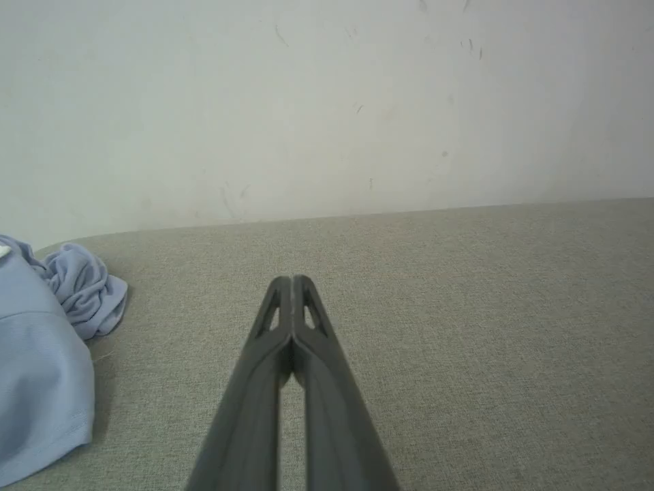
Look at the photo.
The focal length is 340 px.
The camera is separated from pixel (x=460, y=20) by 47.5 cm.
In this image, the depth of pixel (x=452, y=278) is roughly 34.6 cm.
Looking through the camera, pixel (x=642, y=350) is about 27.6 cm away.
Along the camera's viewing axis, pixel (x=99, y=47) is 43.4 cm out.
Measured from the camera, pixel (x=122, y=83) is 46.5 cm away.
The estimated depth of pixel (x=537, y=282) from the camera is 34.2 cm.
